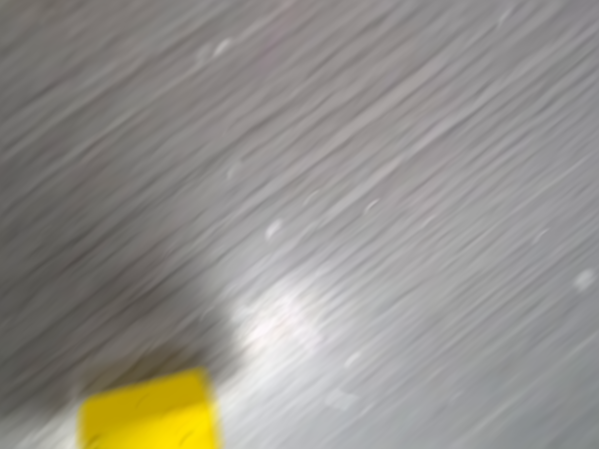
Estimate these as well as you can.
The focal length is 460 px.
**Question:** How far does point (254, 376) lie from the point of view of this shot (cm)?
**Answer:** 11.9

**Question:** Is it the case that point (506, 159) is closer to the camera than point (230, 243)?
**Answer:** no

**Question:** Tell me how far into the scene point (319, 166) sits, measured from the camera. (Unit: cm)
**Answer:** 11.6

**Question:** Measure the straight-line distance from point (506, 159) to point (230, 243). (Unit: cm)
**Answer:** 7.9

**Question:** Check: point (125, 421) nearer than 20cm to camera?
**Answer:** yes

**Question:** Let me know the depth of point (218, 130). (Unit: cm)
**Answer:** 10.3

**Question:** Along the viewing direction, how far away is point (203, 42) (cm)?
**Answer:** 9.9

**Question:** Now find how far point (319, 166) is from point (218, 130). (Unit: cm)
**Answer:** 2.7

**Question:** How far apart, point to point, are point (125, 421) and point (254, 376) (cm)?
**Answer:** 3.7

